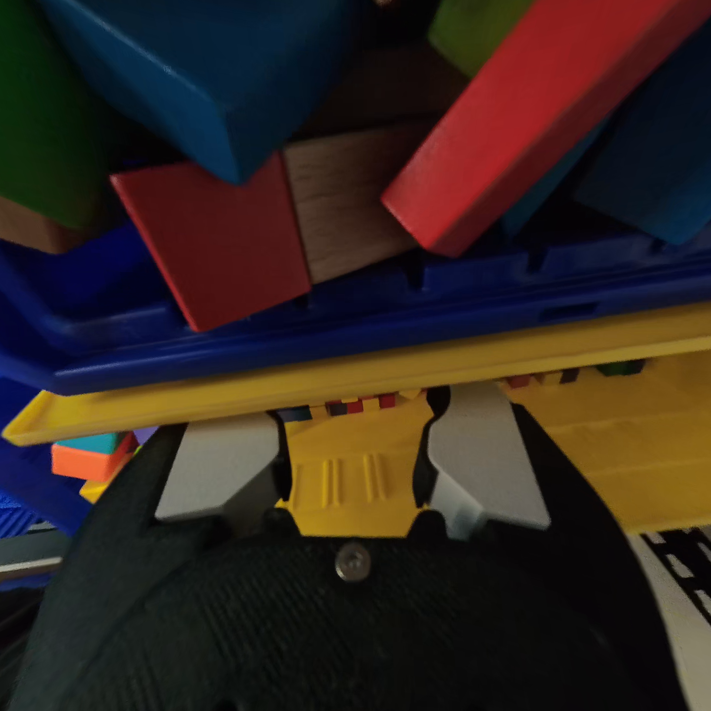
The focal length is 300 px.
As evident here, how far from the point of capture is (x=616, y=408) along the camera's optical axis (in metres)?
0.168

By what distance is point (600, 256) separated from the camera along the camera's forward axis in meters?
0.078

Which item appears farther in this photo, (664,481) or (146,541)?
(664,481)

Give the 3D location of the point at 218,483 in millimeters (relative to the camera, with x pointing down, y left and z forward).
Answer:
(28, 30, 66)

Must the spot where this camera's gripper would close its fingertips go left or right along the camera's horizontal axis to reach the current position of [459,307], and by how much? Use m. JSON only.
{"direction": "right", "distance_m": 0.027}

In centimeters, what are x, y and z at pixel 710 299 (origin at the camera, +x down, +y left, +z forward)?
(-1.5, -9.4, 7.9)

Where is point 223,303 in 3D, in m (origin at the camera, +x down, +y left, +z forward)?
(-0.011, 0.029, 0.065)

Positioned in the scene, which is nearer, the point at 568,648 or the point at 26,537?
the point at 568,648

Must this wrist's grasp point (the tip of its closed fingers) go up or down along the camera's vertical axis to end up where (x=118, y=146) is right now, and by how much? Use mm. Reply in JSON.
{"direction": "up", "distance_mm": 26}

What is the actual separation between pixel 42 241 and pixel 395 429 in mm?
162

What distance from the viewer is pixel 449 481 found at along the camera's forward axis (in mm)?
67

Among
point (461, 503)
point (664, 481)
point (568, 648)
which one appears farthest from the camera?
point (664, 481)

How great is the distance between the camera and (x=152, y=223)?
0.052 m

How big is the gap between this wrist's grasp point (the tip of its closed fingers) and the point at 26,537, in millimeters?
878

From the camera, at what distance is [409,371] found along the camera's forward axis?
75 millimetres

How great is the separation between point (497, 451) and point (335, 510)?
0.101 metres

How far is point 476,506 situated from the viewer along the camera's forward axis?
0.204 feet

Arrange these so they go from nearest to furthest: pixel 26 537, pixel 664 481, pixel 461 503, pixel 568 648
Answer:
pixel 568 648 < pixel 461 503 < pixel 664 481 < pixel 26 537

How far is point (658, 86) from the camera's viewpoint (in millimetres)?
65

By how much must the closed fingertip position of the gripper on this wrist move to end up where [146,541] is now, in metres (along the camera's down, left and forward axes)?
(0.049, 0.039, -0.097)

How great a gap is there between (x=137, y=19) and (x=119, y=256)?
80 millimetres

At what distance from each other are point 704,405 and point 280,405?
216 mm

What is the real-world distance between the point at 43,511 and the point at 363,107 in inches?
15.65

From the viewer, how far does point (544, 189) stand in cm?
7.8

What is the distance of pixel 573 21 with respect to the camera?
0.040m

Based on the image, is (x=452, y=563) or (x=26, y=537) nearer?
(x=452, y=563)

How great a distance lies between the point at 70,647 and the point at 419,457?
0.223ft
